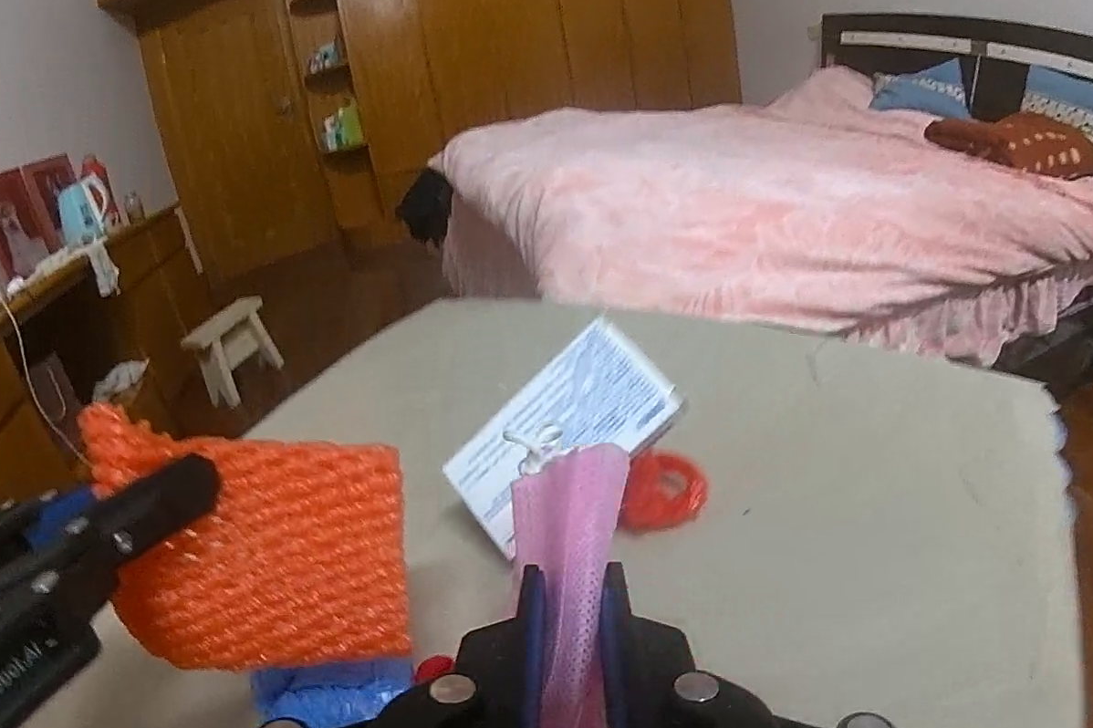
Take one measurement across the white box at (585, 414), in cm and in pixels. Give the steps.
True size ≈ 10.5 cm
Opposite edges: (475, 518), (647, 358)
Size in pixels = √((647 − 475)² + (518 − 358)²) = 235 px
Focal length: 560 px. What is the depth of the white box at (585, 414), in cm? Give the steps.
Depth = focal length × true size / size in pixels = 560 × 10.5 / 235 = 25.0 cm
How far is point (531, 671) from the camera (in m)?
0.087
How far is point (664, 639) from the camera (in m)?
0.093
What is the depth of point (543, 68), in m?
2.630
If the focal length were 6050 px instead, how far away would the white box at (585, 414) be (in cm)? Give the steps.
Depth = focal length × true size / size in pixels = 6050 × 10.5 / 235 = 270.3 cm
